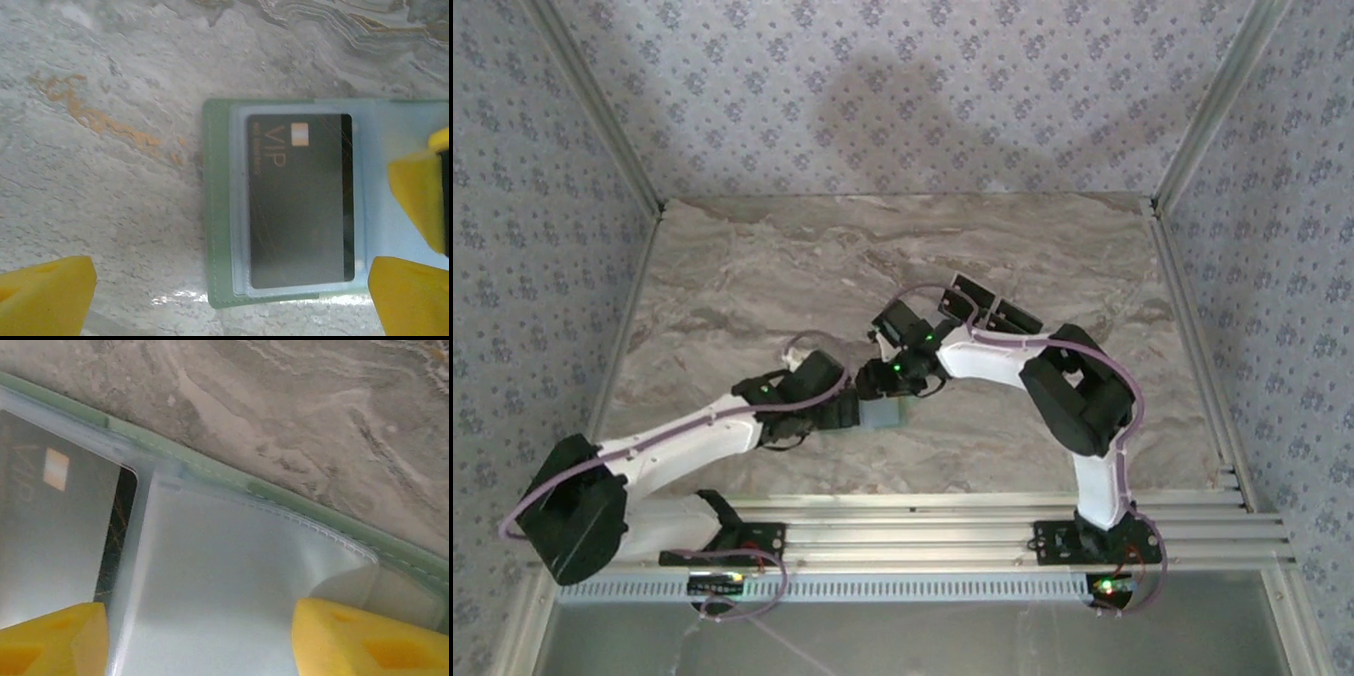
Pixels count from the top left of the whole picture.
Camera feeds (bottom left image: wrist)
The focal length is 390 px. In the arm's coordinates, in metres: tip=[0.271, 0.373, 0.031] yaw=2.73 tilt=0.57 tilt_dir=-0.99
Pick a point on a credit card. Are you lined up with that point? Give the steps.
Credit card: at (40, 532)
Spot straight below the gripper: (224, 596)
Offset right in the picture ≈ -0.067 m
Offset up in the picture ≈ 0.010 m
Picture right, in the arm's axes = (cos(yaw), sin(yaw)) = (cos(2.73), sin(2.73)) = (-0.916, 0.400)
Picture up, in the arm's axes = (-sin(yaw), cos(yaw)) = (-0.400, -0.916)
Move = offset right * picture right + offset up * picture up = -0.067 * (-0.916, 0.400) + 0.010 * (-0.400, -0.916) = (0.057, -0.036) m
Goal = tip + move = (0.271, 0.373) + (0.057, -0.036) = (0.328, 0.337) m
Distance to move = sqrt(0.057^2 + (-0.036)^2) = 0.067 m
Lined up (within 0.02 m)? 0.067 >= 0.02, so no
